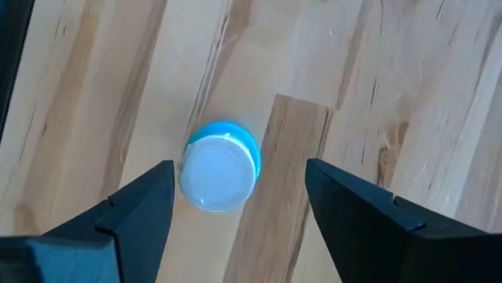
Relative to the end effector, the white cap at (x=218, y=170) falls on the left.
